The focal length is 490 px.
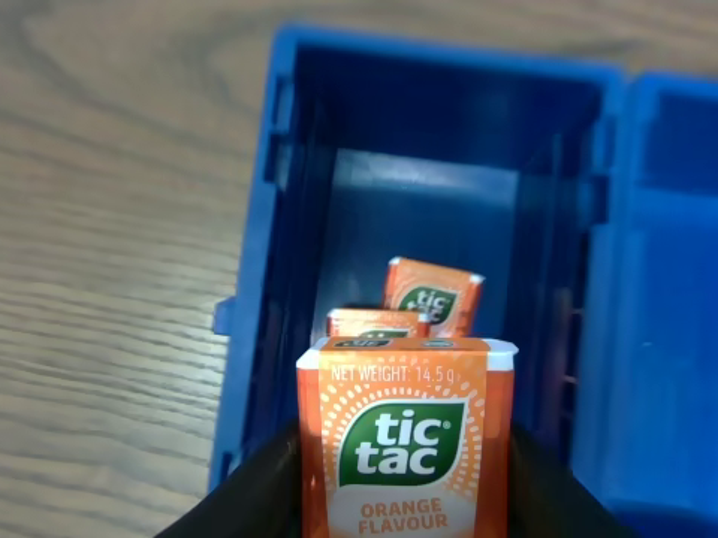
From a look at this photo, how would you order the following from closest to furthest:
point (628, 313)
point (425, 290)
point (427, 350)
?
point (427, 350) < point (628, 313) < point (425, 290)

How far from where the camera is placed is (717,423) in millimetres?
191

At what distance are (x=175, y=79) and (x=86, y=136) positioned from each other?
47mm

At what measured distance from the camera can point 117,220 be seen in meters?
0.218

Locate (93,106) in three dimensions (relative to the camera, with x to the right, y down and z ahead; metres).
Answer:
(-0.117, -0.072, 0.223)

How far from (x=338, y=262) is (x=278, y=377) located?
6.6 cm

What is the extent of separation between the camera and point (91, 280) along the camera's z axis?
0.216 meters

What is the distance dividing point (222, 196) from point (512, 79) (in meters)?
0.134

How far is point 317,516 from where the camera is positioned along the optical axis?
0.079 m

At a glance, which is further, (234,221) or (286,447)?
(234,221)

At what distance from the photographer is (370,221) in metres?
0.205

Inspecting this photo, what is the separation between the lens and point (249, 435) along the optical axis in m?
0.128

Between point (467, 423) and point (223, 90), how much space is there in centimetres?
19.5

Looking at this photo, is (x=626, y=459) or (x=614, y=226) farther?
(x=626, y=459)

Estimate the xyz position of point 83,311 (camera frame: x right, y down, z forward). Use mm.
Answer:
(-117, 18, 215)

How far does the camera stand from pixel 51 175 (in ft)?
0.726

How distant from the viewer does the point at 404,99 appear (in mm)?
154
